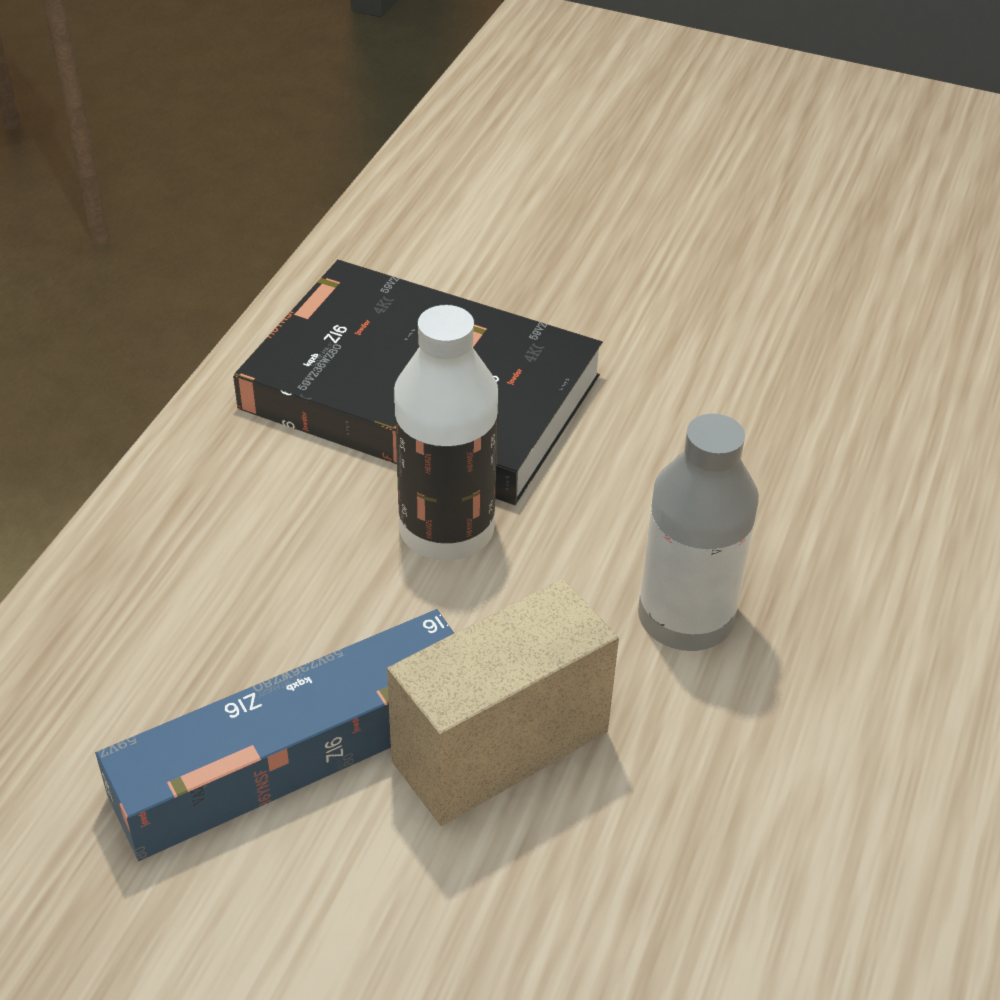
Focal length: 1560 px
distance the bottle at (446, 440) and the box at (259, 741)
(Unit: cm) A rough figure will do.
19 centimetres

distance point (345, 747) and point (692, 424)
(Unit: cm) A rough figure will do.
25 centimetres

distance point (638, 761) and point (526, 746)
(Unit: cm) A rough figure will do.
7 centimetres

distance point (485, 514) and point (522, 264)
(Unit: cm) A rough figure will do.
28 centimetres

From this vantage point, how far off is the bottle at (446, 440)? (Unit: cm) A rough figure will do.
86 centimetres

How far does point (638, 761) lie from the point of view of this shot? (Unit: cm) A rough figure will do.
83 centimetres

